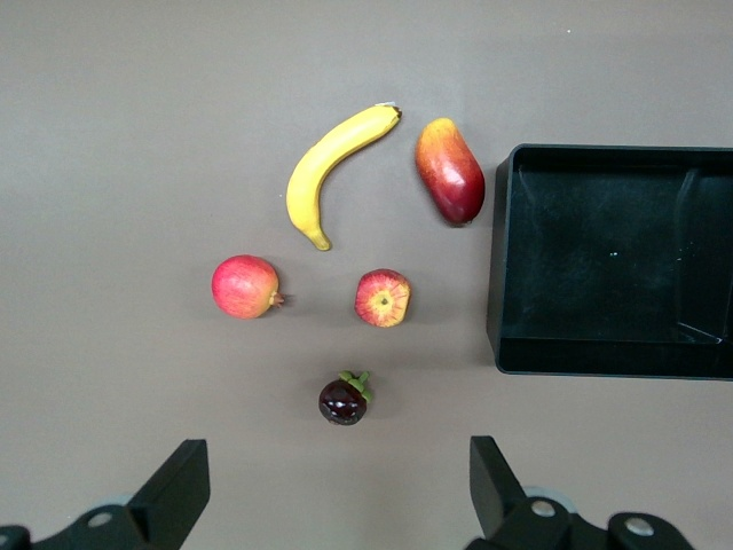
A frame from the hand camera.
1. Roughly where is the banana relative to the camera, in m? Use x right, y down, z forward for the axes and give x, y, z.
(0.006, -0.181, 0.505)
